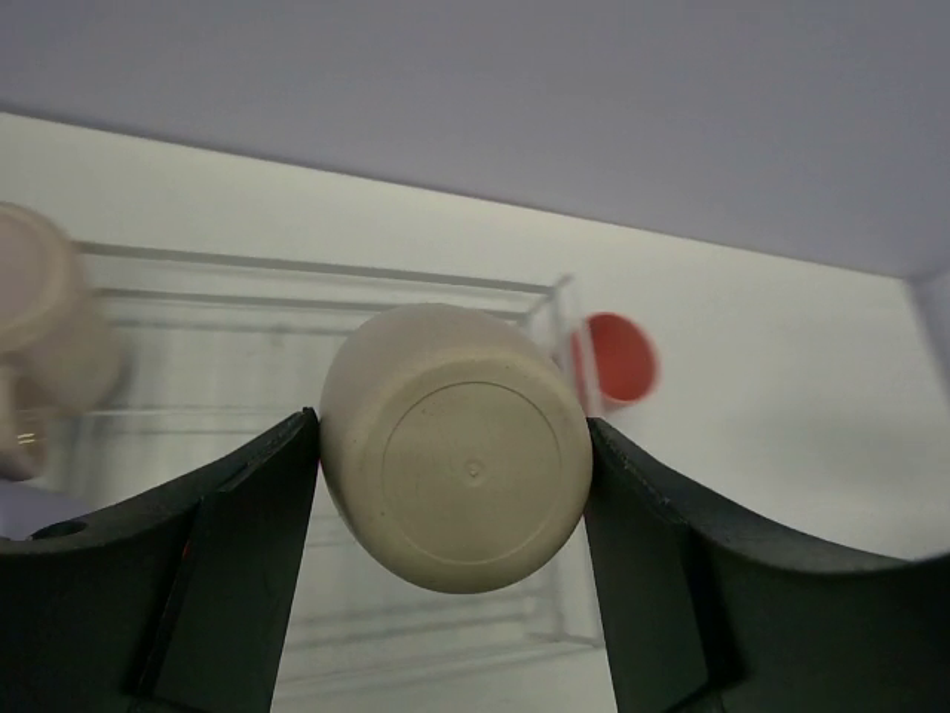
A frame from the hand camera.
The camera sees the coral-red plastic cup at (625, 355) at a depth of 49.2 cm.
The tan cup at (456, 444) has a width of 5.7 cm.
The actual distance between the dish rack at (232, 337) and the tan cup at (456, 444) is close to 39.6 cm.
Of the dish rack and the tan cup at (456, 444), the one with the larger depth is the dish rack.
